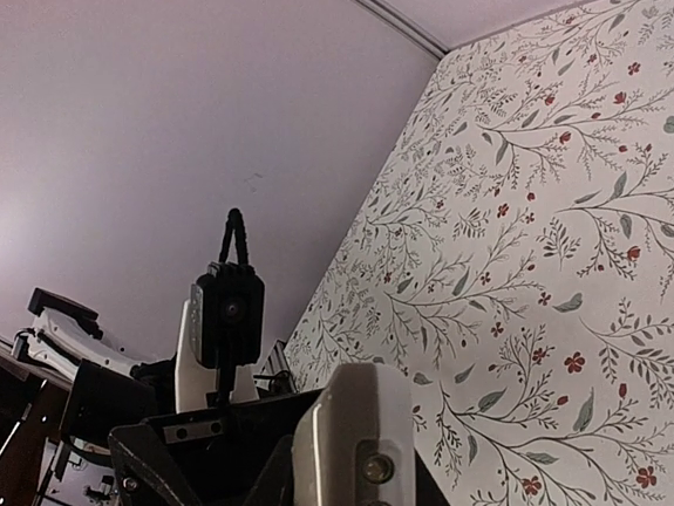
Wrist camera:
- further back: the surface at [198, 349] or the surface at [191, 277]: the surface at [191, 277]
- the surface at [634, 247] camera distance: 24.3cm
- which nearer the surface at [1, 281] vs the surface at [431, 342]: the surface at [431, 342]
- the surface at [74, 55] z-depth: 59.5cm
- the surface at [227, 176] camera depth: 74.5cm
